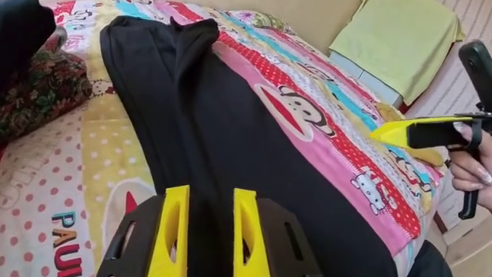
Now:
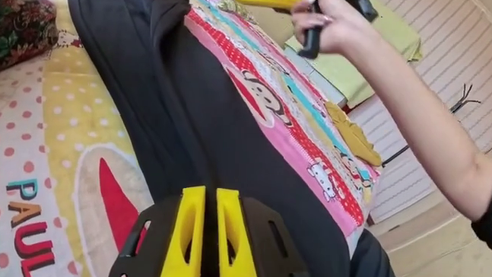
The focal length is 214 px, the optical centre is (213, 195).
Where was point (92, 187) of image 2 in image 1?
[118, 216]
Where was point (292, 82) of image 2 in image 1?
[337, 88]
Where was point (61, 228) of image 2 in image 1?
[90, 249]
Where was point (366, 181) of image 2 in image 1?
[427, 185]
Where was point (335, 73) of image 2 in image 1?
[385, 71]
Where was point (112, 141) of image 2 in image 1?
[138, 176]
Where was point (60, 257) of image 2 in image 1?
[86, 271]
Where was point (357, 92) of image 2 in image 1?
[411, 87]
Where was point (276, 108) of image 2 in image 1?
[316, 120]
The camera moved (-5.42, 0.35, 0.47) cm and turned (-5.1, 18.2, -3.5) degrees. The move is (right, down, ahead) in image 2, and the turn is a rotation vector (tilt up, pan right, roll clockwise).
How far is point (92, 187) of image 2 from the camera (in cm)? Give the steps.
In image 1: (118, 216)
Lens distortion: too large to triangulate
Depth by eye ≈ 15.2 cm
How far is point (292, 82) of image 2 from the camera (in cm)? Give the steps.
In image 1: (337, 88)
Lens distortion: too large to triangulate
Depth by eye ≈ 86.3 cm
